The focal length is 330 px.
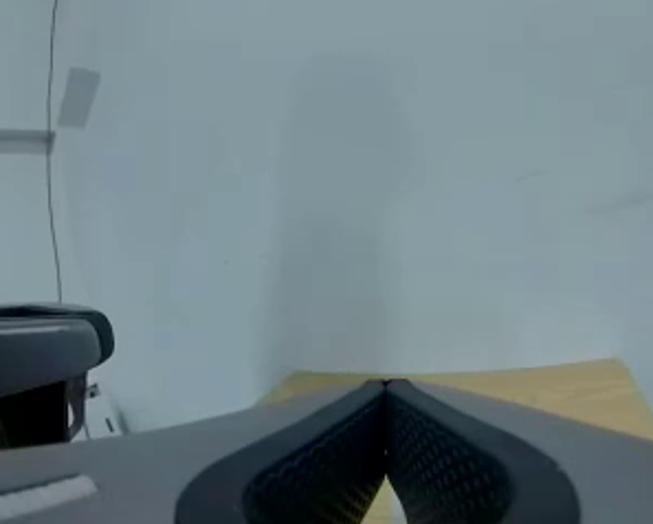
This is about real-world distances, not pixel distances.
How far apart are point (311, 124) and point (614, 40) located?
50.0 centimetres

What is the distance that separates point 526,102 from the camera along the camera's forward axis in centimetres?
37.2

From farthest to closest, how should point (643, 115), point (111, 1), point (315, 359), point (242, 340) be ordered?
point (111, 1) → point (242, 340) → point (315, 359) → point (643, 115)

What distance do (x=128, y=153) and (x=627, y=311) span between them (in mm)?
1151

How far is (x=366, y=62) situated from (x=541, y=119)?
29.1 centimetres

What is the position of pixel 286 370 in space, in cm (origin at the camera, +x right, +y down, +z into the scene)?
(-8.5, 22.7, 69.2)

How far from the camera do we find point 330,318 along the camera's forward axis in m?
0.609

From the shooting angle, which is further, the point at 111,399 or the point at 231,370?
the point at 111,399

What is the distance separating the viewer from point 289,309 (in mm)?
653

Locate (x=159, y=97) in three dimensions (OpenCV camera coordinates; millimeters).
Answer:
(-429, -391, 738)

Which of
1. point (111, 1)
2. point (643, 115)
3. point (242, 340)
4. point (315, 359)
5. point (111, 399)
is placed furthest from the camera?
point (111, 399)

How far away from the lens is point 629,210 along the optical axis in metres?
0.332

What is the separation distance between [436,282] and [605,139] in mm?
329

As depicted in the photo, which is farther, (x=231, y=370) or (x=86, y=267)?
(x=86, y=267)

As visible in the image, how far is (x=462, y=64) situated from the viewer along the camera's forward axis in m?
0.403

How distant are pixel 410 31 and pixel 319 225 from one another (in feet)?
1.170

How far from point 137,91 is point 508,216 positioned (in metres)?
0.943

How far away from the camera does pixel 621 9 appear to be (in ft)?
0.873

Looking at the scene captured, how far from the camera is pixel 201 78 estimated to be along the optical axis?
2.154 feet

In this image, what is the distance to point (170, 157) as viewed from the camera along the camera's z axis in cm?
74.7

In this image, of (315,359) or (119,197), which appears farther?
(119,197)

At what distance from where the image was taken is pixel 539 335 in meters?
0.433

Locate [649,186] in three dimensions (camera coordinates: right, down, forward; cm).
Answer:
(43.5, -9.2, 31.1)
